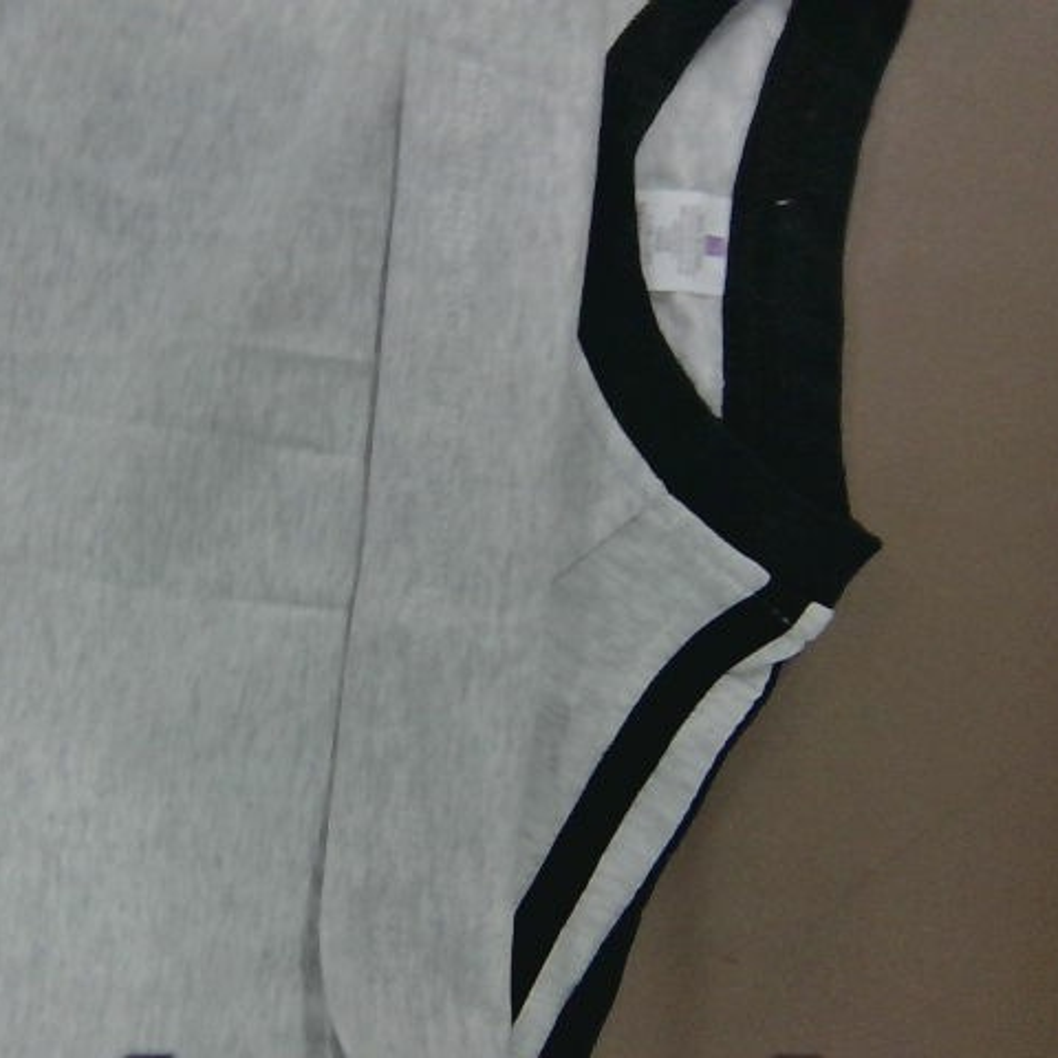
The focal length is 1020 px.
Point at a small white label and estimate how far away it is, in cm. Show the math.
Position in the image: (682, 225)
Endpoints: (684, 190), (684, 292)
Apparent size = 292 − 190 = 102 px
Physical size ≈ 2.5 cm
Depth = focal length × physical size / apparent size = 1020 × 2.5 / 102 = 25.0 cm
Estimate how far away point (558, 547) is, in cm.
24.8
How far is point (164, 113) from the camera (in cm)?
26.8
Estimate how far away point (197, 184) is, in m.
0.265
